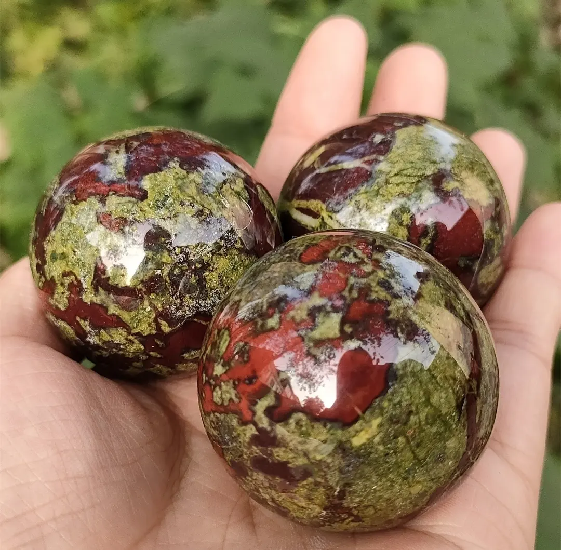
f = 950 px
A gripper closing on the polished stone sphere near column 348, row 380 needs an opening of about 4.5 cm.
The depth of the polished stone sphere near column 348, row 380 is 13.9 cm.
